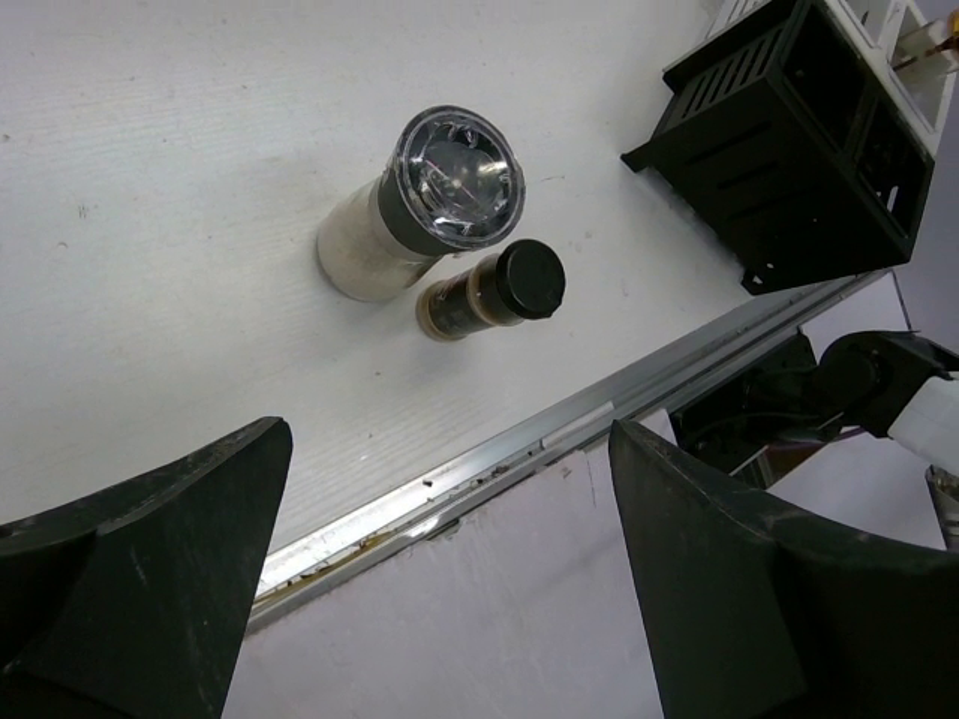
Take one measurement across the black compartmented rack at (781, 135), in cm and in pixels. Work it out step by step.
Real size ≈ 22.2 cm
Edge pixels: (700, 48), (858, 273)
Apparent size = √((858 - 700)² + (273 - 48)²) = 275 px
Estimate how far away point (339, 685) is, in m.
0.333
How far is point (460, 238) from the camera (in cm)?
24.8
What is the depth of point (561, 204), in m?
0.443
